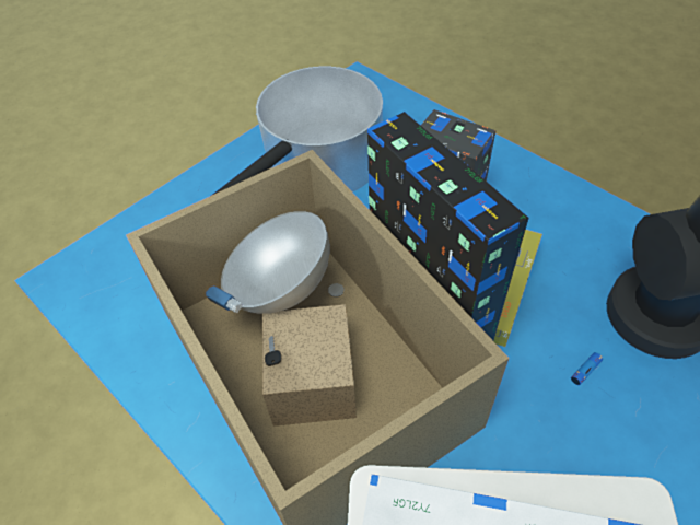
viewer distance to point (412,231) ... 26.0 inches.
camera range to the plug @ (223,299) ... 27.8 inches.
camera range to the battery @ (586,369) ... 29.8 inches.
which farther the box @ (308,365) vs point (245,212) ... Point (245,212).
